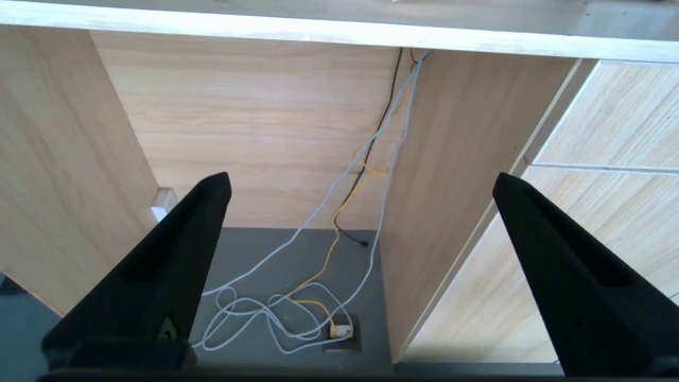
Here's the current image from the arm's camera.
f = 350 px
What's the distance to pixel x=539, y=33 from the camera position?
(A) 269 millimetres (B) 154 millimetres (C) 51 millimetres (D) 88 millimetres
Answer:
(A) 269 millimetres
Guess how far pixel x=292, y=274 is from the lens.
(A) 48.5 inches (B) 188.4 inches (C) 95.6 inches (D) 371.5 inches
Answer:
(A) 48.5 inches
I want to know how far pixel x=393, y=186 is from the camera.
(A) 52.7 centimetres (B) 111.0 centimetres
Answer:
(B) 111.0 centimetres
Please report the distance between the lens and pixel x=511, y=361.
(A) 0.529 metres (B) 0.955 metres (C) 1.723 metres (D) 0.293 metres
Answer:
(B) 0.955 metres
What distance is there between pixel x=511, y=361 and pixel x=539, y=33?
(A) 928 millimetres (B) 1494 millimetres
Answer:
(A) 928 millimetres
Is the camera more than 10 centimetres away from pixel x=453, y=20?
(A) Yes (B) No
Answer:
(A) Yes
